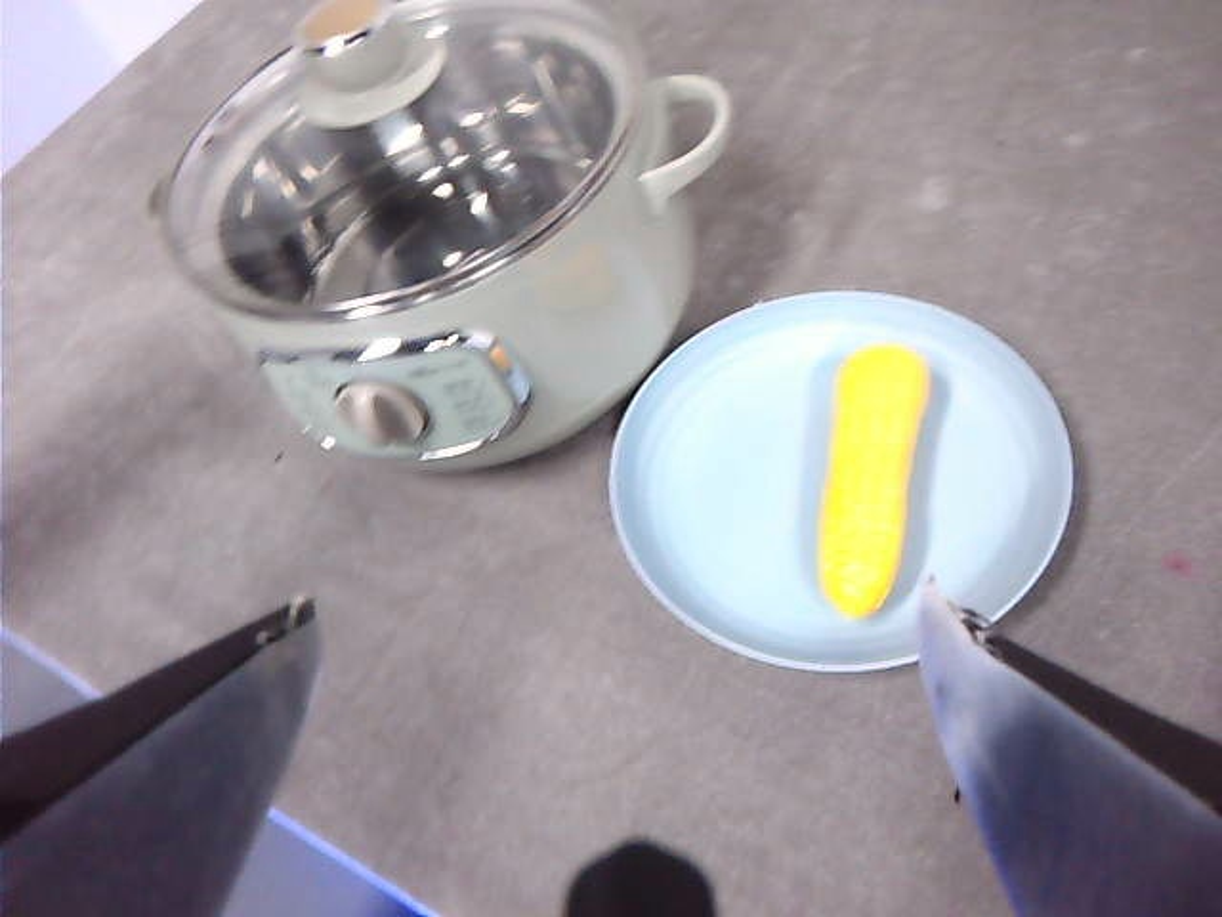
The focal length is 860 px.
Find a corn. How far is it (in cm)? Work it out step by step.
Location: (873, 480)
Opposite edges: (827, 474), (910, 486)
Size in pixels = √((910 - 827)² + (486 - 474)²) = 84 px
Physical size ≈ 3.5 cm
Depth = focal length · physical size / size in pixels = 860 · 3.5 / 84 = 35.8 cm
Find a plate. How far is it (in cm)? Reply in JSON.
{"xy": [726, 480], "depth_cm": 41.7}
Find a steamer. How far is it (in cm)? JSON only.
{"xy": [575, 287], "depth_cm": 37.4}
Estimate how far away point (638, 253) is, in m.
0.393
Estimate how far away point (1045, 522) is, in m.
0.358
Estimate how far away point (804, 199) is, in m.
0.522
